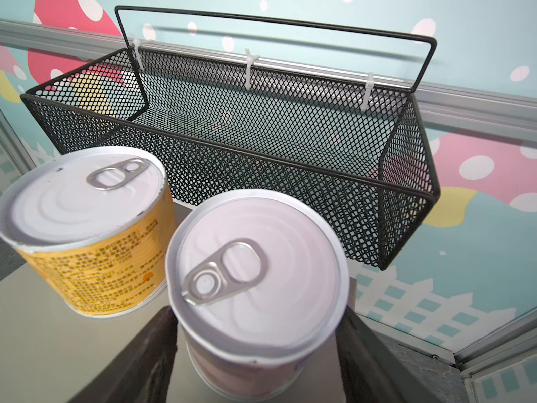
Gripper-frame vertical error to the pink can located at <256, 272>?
The gripper should go 20 millimetres up.
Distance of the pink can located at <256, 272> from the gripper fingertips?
Around 21 millimetres, I'd say.
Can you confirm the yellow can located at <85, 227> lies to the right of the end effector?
no
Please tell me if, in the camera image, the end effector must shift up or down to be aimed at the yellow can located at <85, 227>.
Up.
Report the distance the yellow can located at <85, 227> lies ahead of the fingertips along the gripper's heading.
23 millimetres or so.
